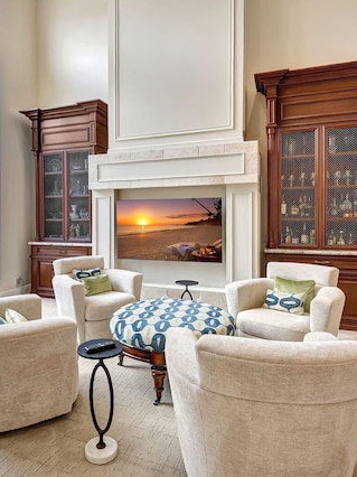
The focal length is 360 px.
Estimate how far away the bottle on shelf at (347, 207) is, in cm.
427.7
